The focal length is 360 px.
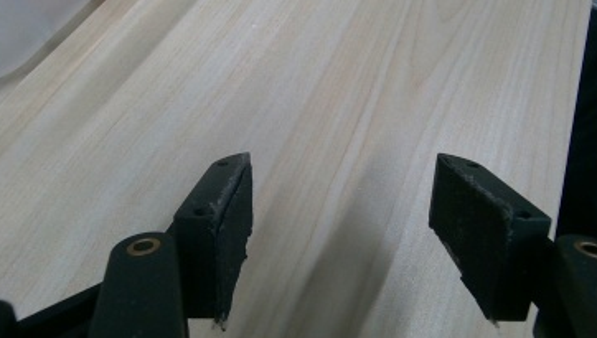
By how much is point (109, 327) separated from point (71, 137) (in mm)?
100

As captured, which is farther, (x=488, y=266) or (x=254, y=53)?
(x=254, y=53)

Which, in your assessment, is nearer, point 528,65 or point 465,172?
point 465,172

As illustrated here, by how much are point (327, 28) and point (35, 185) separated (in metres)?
0.12

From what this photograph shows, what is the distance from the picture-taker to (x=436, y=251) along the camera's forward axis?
126 mm

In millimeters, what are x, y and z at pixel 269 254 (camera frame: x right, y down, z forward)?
(-9, 28, 121)

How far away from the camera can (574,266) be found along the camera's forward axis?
6.0cm

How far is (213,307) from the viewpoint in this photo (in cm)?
7.3

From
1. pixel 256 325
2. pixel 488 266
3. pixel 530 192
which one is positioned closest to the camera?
pixel 488 266

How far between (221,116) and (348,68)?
0.06 meters

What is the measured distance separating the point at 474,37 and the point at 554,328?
5.40 inches

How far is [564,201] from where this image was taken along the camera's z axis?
203 mm

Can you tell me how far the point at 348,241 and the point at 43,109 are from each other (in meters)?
0.12

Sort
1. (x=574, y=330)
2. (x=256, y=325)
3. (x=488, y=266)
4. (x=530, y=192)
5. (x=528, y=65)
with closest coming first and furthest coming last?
(x=574, y=330) < (x=488, y=266) < (x=256, y=325) < (x=530, y=192) < (x=528, y=65)

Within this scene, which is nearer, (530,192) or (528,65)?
(530,192)

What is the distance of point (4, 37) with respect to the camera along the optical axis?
0.11m

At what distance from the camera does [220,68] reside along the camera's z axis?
0.466ft

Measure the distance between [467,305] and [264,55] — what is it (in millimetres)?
120

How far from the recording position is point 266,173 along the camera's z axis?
0.425 ft

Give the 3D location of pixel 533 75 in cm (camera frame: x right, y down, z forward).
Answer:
(10.6, -4.3, 15.6)

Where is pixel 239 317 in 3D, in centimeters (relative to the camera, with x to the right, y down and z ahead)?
(-1.8, 4.6, 11.4)

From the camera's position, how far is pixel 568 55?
0.530 feet

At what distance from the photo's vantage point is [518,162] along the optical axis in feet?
0.46
